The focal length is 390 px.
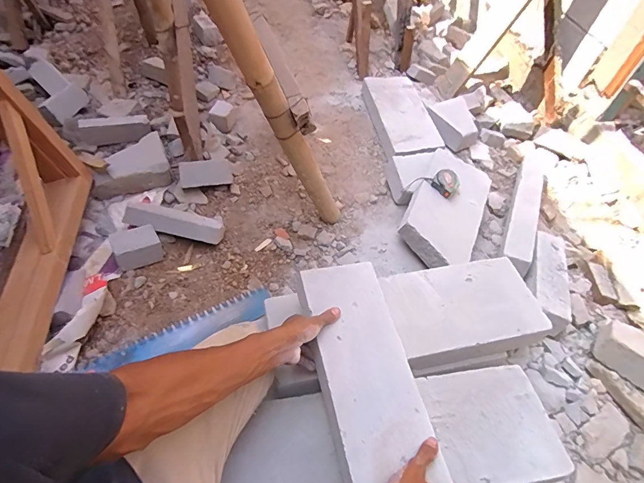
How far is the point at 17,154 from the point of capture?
2.947 ft

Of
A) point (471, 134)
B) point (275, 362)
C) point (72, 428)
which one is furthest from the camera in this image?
point (471, 134)

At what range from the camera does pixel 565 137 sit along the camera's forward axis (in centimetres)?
164.0

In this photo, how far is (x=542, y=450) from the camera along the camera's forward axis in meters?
0.680

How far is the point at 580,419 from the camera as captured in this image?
34.74 inches

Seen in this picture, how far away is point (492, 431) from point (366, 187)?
856mm

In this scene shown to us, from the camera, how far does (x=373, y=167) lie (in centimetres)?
141.9

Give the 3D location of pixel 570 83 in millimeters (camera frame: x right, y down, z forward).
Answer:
(1108, -704, 1741)

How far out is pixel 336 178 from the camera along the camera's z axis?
137.2cm

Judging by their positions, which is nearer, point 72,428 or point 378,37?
point 72,428

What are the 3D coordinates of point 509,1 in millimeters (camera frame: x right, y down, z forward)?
(809, -1036, 1687)

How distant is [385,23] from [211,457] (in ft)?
8.574

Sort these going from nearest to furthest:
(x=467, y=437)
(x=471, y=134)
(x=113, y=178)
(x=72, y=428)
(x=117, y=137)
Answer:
1. (x=72, y=428)
2. (x=467, y=437)
3. (x=113, y=178)
4. (x=117, y=137)
5. (x=471, y=134)

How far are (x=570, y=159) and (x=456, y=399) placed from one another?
4.311 feet

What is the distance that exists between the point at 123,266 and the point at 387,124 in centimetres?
102.9

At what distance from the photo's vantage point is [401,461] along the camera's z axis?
0.584m

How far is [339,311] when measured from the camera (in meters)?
0.698

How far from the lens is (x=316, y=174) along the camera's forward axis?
1025 mm

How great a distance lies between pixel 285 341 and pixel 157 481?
0.236 m

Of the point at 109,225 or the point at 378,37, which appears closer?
the point at 109,225

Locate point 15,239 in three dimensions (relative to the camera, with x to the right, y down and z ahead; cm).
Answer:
(-79.9, -0.5, 101.6)

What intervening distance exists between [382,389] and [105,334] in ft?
2.227

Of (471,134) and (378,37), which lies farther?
(378,37)
